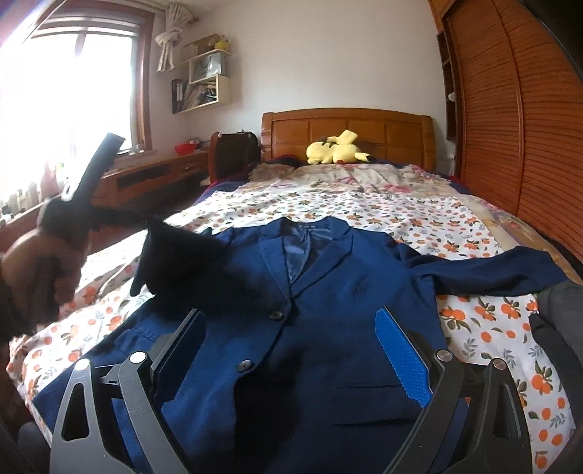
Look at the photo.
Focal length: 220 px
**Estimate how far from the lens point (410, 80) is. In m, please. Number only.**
1.329

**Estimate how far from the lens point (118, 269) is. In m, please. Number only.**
0.420

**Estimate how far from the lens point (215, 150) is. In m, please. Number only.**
1.183

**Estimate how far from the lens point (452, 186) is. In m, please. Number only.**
1.090

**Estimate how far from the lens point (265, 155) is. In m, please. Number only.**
1.853

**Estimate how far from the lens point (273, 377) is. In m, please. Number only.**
0.207

